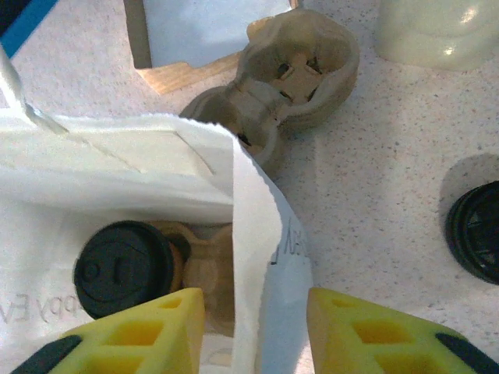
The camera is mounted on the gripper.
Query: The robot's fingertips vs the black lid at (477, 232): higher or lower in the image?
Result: Lower
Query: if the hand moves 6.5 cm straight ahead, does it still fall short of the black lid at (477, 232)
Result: Yes
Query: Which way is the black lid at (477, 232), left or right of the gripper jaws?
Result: Right
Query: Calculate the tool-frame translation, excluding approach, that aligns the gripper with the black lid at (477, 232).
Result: Right by 19.7 cm and down by 7.8 cm
